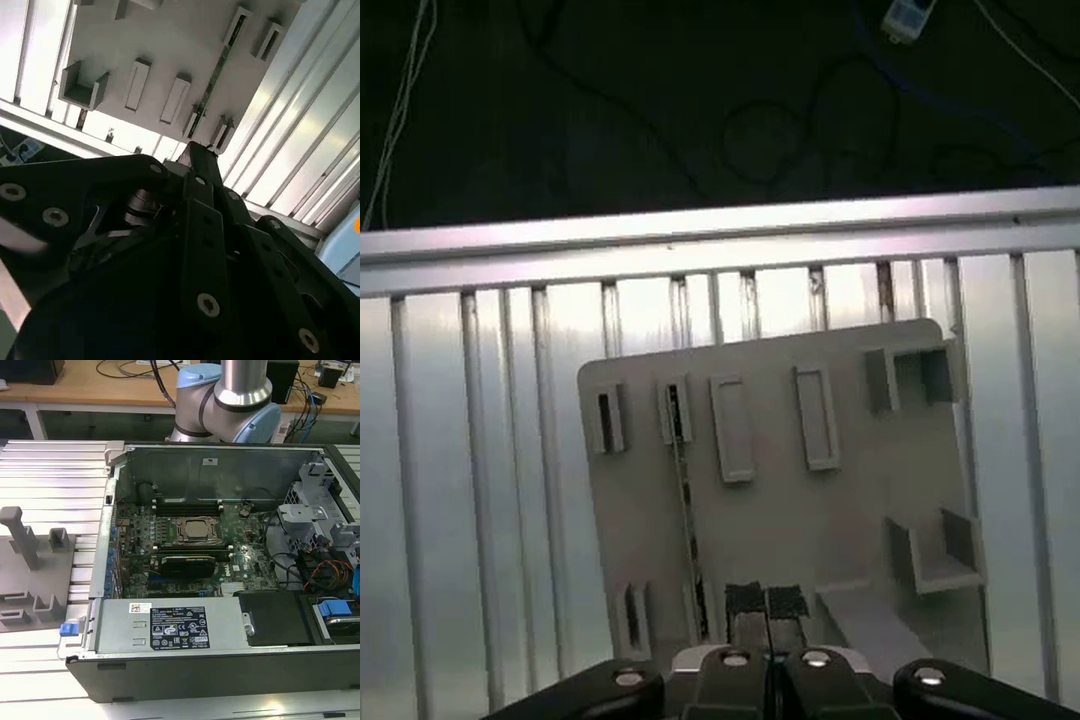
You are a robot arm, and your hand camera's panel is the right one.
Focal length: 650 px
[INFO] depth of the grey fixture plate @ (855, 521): 362 millimetres
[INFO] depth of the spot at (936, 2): 1249 millimetres
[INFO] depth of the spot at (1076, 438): 375 millimetres
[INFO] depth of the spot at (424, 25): 1220 millimetres
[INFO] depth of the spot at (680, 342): 373 millimetres
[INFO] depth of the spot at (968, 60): 1247 millimetres
